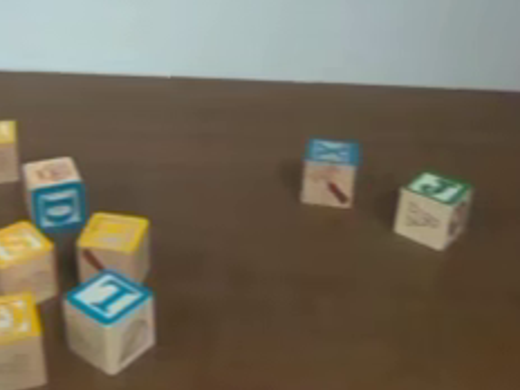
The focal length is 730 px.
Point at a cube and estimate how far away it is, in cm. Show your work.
Position in the image: (108, 303)
Edges: (108, 272), (108, 373)
Apparent size = 373 − 272 = 101 px
Real size ≈ 4.6 cm
Distance from the camera = focal length × real size ÷ apparent size = 730 × 4.6 ÷ 101 = 33.2 cm
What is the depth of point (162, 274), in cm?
39.7
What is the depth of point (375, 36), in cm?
59.7
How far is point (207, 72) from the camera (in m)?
0.629
